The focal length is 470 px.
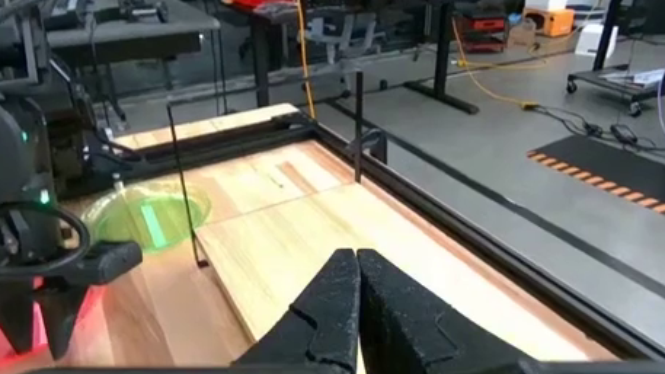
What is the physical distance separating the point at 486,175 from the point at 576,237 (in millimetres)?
593

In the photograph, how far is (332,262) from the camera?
98 millimetres

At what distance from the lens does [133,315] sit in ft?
1.425

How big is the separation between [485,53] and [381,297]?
15.645 feet

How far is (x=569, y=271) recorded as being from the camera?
70.68 inches

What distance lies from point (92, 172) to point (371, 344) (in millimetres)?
641

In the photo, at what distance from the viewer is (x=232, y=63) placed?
136.18 inches

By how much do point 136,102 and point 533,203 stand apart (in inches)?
105.84

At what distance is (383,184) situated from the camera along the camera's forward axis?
0.636m

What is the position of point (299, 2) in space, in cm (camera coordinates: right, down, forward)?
(-16.0, -87.8, 224.6)

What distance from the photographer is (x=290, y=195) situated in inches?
24.70

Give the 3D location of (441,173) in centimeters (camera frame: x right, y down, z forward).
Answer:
(55.7, -6.7, 245.5)

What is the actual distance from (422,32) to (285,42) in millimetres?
1501

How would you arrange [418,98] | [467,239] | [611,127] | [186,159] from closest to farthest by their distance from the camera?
[467,239] < [186,159] < [611,127] < [418,98]

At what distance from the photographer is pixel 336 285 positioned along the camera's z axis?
8.4 cm

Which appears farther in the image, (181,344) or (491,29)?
(491,29)

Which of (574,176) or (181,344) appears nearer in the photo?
(181,344)

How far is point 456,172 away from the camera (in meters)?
2.470

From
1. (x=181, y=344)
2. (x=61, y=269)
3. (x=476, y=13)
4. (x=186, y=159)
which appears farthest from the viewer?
(x=476, y=13)

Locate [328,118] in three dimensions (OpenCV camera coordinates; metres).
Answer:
(-0.031, -0.458, 3.185)

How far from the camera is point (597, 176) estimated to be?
2437 millimetres

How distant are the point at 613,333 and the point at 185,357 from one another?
352 mm

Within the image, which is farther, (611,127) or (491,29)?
(491,29)
